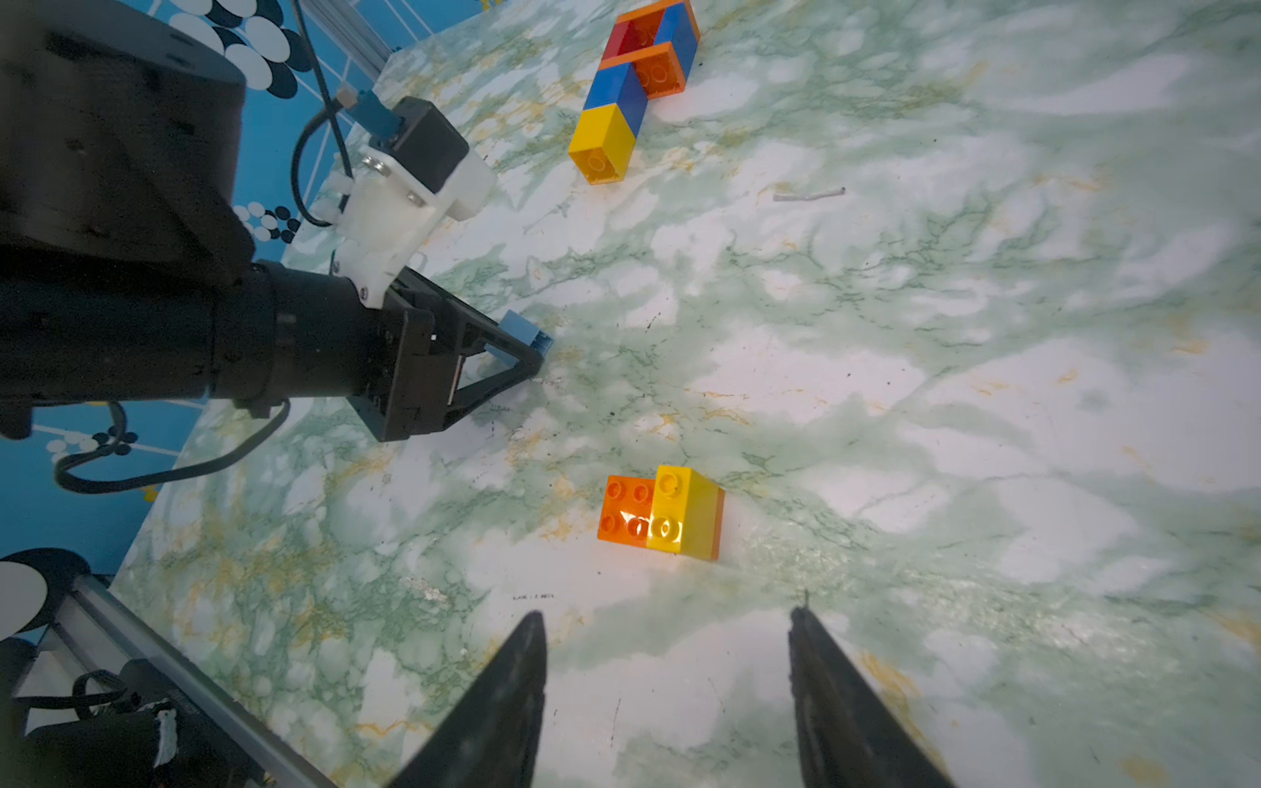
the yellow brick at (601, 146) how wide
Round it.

4 cm

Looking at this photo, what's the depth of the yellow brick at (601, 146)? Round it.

31 cm

